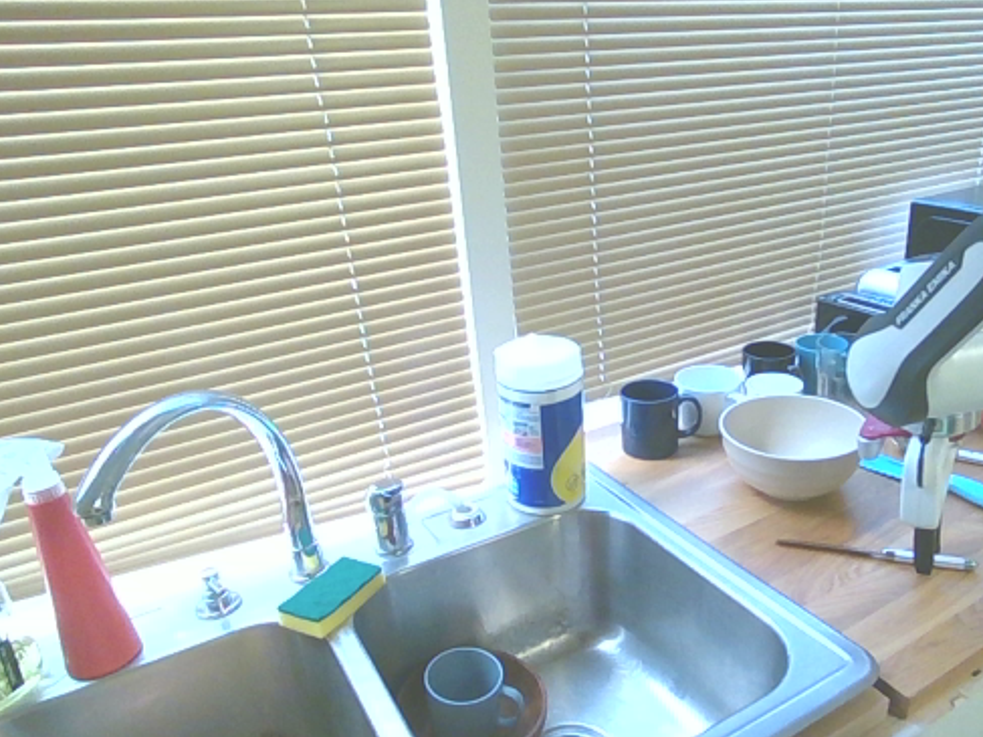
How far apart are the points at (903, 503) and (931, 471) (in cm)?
4.3
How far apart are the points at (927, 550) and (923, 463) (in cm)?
14.4
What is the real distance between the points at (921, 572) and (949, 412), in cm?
25.6
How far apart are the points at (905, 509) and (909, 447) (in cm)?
6.2
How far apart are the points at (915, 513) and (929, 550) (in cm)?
10.1
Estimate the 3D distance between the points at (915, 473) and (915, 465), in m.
0.011
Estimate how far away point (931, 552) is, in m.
0.852
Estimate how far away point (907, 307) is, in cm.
64.1
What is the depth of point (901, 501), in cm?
78.2
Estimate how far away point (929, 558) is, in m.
0.857
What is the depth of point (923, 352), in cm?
63.1
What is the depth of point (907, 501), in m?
0.779
